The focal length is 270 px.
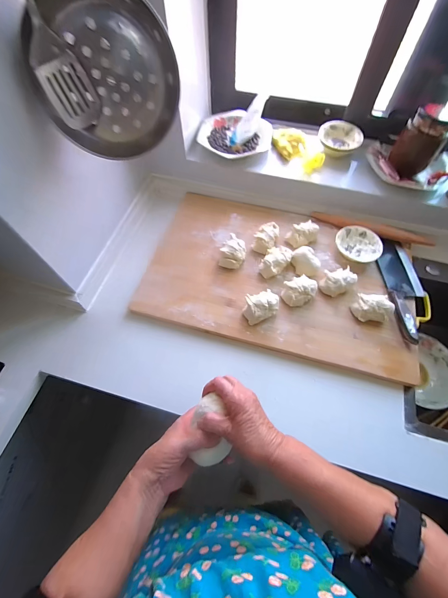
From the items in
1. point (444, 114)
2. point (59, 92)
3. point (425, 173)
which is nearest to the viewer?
point (59, 92)

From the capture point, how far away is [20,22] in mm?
342

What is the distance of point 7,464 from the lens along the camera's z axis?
61.2 cm

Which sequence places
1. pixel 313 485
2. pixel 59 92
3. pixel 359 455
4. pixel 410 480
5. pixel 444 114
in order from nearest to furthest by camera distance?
pixel 313 485 < pixel 59 92 < pixel 410 480 < pixel 359 455 < pixel 444 114

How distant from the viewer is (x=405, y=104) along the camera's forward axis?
2.286 feet

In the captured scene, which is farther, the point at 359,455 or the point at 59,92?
the point at 359,455

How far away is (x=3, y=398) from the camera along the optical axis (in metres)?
0.547

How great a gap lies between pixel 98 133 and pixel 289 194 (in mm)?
491

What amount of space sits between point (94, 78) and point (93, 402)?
0.872 metres

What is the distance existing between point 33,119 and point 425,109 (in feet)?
2.540

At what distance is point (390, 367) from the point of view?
55.2 cm

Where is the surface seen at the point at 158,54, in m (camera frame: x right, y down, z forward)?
(-0.104, -0.387, 0.423)

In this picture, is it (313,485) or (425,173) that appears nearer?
(313,485)

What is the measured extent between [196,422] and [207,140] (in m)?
0.711

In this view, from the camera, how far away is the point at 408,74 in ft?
2.164

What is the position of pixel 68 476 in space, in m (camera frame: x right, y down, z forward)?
(-0.474, 0.540, 0.812)

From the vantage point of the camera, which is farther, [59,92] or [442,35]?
[442,35]

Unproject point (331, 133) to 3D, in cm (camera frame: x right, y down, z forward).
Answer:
(29.2, -45.0, 72.9)

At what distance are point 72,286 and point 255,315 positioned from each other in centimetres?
41.3

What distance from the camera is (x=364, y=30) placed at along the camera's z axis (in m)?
0.629

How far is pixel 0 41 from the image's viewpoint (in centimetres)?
34.9

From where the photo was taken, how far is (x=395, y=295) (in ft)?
2.017

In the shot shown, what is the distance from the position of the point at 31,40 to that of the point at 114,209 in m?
0.350
